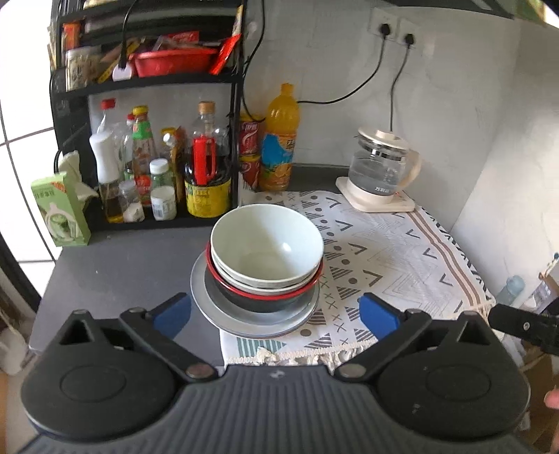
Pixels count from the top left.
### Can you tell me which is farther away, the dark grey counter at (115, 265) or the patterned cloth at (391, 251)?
patterned cloth

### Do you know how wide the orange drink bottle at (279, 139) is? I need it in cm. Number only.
8

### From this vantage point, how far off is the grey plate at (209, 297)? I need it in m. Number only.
0.36

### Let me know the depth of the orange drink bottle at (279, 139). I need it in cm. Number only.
59

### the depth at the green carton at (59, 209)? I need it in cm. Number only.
38

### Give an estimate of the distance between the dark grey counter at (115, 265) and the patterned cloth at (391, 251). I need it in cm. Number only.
59

